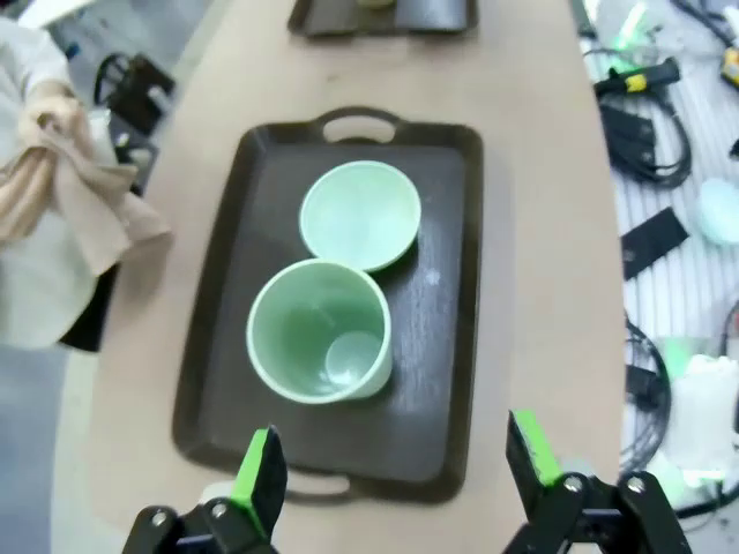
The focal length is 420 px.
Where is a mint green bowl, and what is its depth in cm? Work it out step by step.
Pixel: (360, 212)
Endpoints: (306, 196), (417, 230)
Size in pixels = √((417 - 306)² + (230 - 196)²) = 116 px
Real size ≈ 11.3 cm
Depth = focal length · real size / size in pixels = 420 · 11.3 / 116 = 40.9 cm
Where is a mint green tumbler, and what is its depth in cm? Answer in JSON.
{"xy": [319, 317], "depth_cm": 33.9}
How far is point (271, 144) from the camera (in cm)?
49.4
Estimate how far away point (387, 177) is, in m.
0.401
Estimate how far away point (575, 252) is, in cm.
40.5
